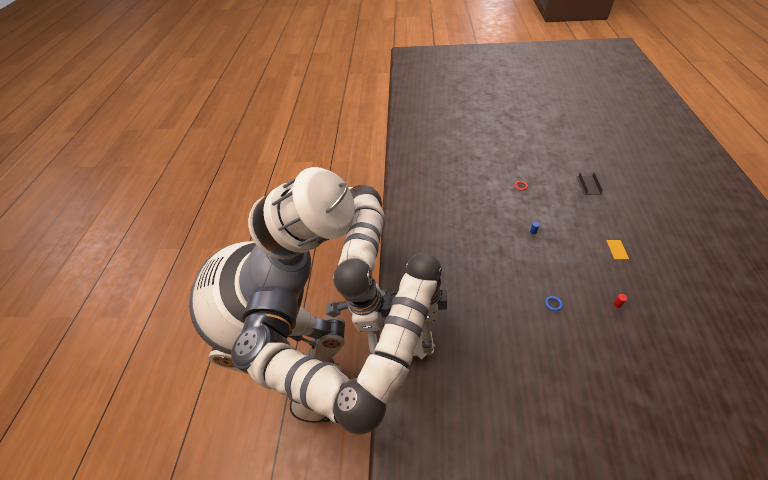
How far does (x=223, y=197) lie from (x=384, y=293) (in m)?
1.983

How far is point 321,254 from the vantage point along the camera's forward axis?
7.129ft

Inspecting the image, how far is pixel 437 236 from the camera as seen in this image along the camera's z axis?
119.2 centimetres

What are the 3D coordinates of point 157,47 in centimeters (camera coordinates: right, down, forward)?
(-232.9, -198.0, 404.7)

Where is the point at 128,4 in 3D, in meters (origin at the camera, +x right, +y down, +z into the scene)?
(-3.195, -2.945, 4.920)

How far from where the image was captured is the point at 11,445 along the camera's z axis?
1617 millimetres

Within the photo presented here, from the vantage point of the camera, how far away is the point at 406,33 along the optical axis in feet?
12.901

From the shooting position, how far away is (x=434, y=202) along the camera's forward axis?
1286mm

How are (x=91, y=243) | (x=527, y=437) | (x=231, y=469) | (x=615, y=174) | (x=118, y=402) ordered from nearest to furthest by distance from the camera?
(x=527, y=437) < (x=615, y=174) < (x=231, y=469) < (x=118, y=402) < (x=91, y=243)

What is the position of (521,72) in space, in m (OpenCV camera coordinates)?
(0.625, -0.762, 1.789)

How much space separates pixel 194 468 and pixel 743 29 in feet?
17.441

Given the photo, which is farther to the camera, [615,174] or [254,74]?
[254,74]

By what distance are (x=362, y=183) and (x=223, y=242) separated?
91.1 centimetres

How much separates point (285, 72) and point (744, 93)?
3656mm

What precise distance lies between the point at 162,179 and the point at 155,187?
0.081 meters

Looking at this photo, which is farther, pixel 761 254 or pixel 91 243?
pixel 91 243

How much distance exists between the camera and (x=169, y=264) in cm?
218.7

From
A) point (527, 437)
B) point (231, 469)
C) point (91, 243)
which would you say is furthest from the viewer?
point (91, 243)

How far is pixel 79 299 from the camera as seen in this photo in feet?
6.786

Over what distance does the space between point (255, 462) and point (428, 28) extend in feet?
13.092

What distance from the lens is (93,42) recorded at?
422.0 centimetres

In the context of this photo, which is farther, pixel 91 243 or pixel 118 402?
pixel 91 243

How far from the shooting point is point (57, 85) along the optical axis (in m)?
3.631
